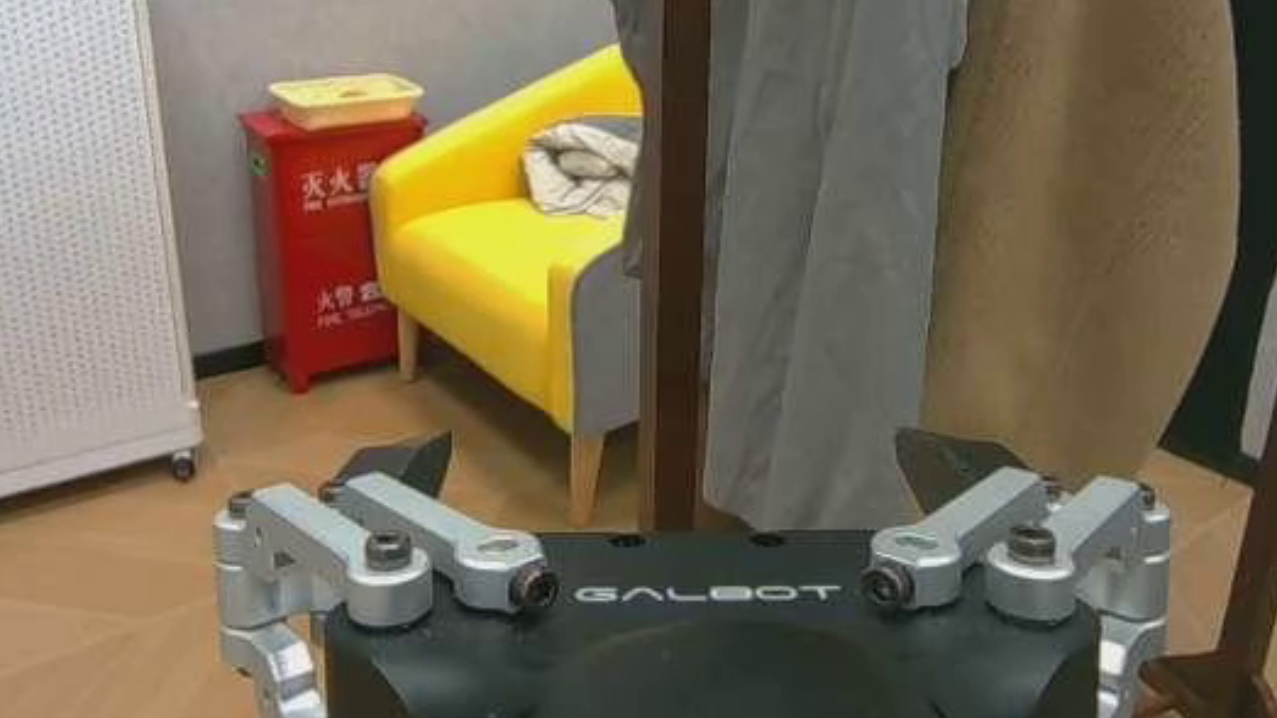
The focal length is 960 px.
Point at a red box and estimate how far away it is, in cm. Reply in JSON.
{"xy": [325, 311], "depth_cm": 204.4}
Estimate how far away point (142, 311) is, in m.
1.66
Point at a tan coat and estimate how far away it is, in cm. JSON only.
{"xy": [1087, 225], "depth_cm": 49.5}
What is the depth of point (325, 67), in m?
2.15
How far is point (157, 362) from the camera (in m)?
1.69
